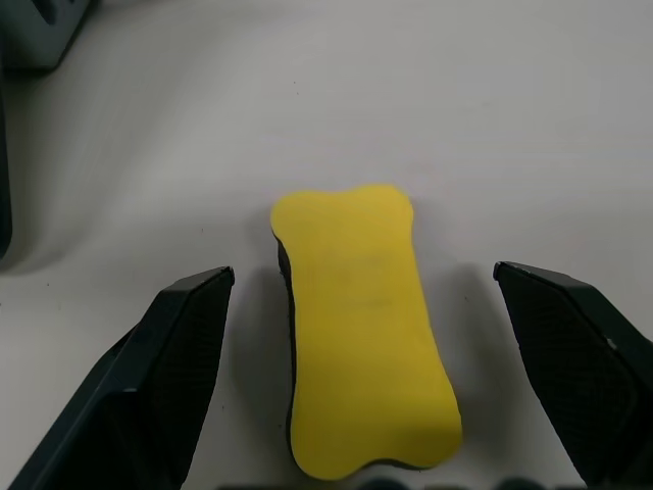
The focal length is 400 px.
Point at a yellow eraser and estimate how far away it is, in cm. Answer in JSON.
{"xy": [374, 398], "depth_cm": 8.4}
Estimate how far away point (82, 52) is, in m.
0.166
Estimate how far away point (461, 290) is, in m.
0.111
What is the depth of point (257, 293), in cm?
11.1
